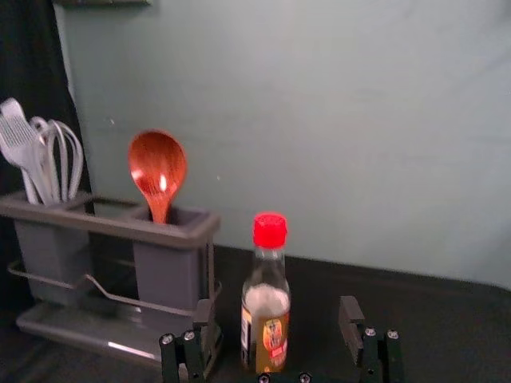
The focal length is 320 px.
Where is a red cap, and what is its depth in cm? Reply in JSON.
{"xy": [270, 223], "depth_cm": 26.7}
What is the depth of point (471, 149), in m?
0.706
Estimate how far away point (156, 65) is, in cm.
81.9
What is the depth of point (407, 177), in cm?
75.9
